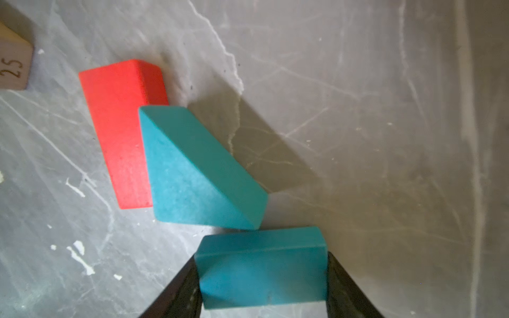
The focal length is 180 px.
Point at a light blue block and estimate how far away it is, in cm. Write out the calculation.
Pixel: (258, 267)
Opposite edges: (198, 273), (327, 263)
Size in pixels = √((327 - 198)² + (273 - 263)²) = 129 px
Physical size ≈ 5.6 cm
Depth = focal length · physical size / size in pixels = 180 · 5.6 / 129 = 7.8 cm
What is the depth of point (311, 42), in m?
0.077
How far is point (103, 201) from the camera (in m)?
0.107
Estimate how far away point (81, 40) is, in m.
0.089
